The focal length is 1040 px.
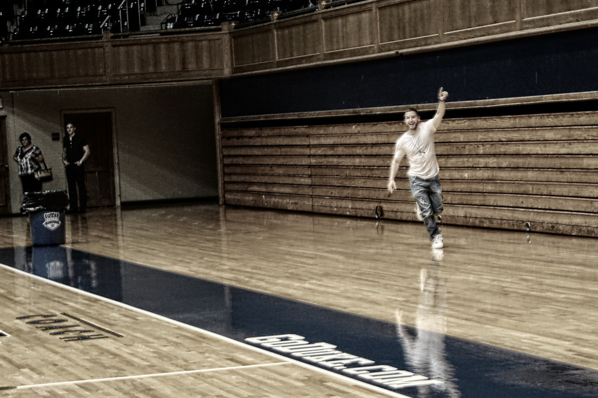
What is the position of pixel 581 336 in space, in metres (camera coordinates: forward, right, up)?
(6.12, 1.65, -0.81)

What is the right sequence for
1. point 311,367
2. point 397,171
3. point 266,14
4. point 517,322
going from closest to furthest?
point 311,367, point 517,322, point 397,171, point 266,14

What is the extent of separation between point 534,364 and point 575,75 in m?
6.15

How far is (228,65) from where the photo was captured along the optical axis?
18.1 m

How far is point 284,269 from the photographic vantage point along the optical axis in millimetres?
9767

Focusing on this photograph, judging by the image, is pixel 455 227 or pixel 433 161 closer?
pixel 433 161

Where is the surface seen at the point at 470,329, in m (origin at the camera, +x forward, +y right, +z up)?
(6.51, 1.07, -0.81)

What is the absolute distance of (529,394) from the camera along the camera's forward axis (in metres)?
4.87

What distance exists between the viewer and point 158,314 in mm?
7562

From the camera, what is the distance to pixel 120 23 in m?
18.9

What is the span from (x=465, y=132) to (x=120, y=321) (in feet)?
21.8

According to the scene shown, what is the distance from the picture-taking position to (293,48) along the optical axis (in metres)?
16.0

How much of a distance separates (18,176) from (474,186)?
9.01m

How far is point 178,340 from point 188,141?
47.1ft

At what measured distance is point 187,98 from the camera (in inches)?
812

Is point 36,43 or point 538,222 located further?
point 36,43

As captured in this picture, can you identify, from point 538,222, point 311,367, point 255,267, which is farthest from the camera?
point 538,222

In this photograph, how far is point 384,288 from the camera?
325 inches

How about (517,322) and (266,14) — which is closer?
(517,322)

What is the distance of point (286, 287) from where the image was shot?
864cm

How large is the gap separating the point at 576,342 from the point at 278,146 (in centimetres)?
1145

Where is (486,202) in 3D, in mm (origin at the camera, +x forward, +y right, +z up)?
(12632, 2266, -42)

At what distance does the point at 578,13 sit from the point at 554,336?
5529 millimetres
